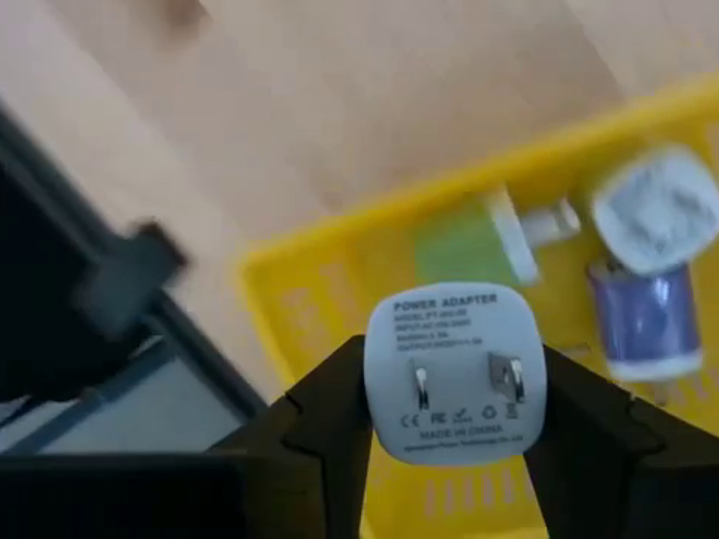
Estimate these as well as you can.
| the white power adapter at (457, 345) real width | 3.0 centimetres. |
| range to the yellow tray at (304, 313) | 17.2 centimetres. |
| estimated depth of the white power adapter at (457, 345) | 8.1 centimetres. |
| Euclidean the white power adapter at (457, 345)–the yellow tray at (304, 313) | 10.0 centimetres. |
